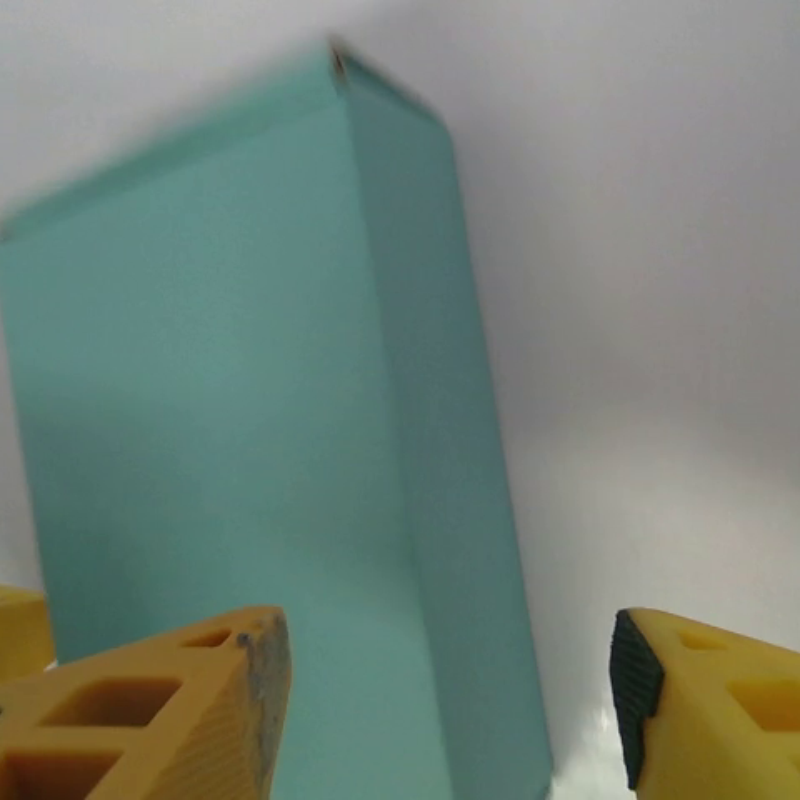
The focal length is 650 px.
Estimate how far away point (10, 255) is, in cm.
15.1
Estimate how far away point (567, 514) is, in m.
0.138
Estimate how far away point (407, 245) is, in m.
0.118
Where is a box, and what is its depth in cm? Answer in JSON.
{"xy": [227, 417], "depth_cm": 12.1}
